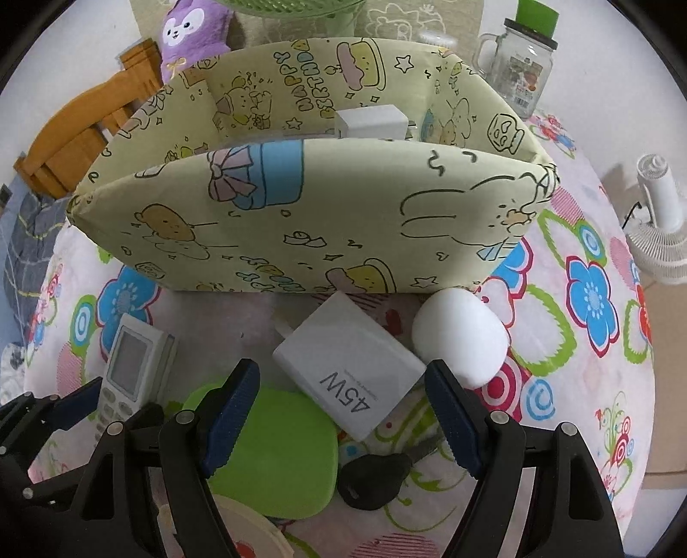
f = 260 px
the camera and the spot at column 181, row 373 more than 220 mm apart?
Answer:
nope
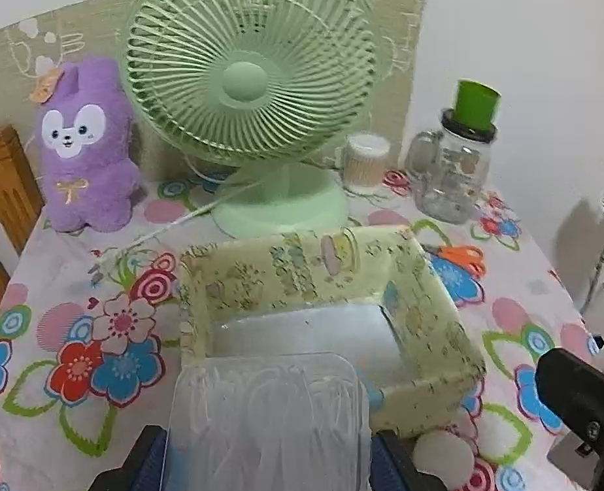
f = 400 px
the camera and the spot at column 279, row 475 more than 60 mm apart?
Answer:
yep
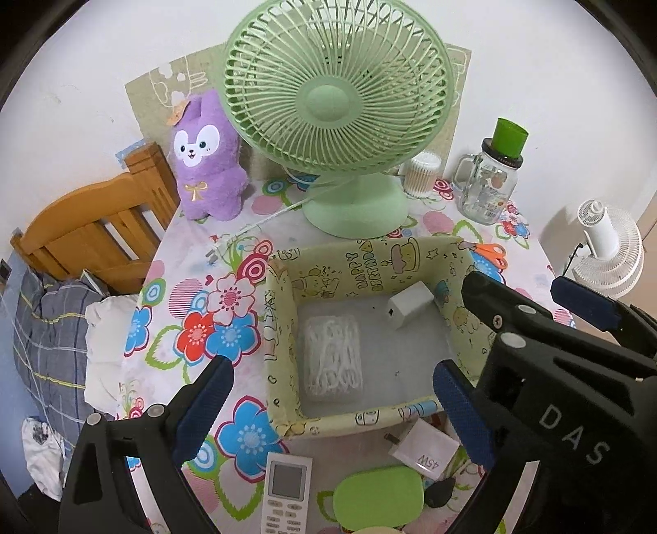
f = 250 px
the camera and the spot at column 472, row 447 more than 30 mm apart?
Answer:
yep
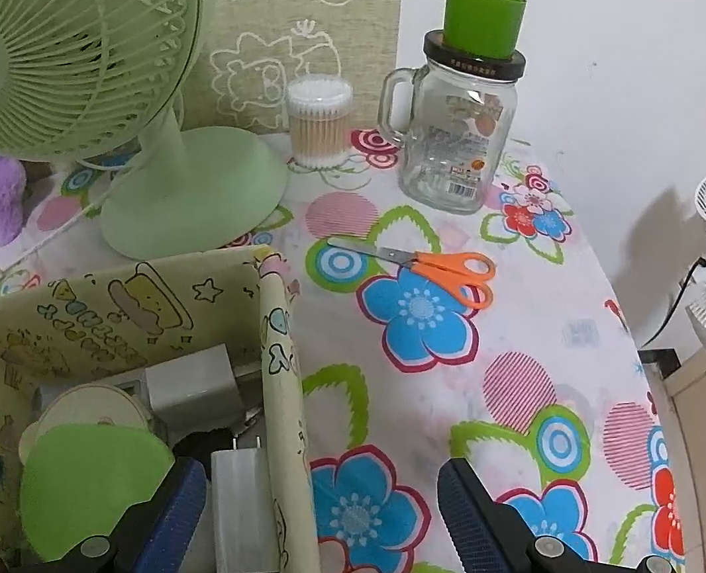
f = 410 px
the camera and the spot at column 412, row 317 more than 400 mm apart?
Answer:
nope
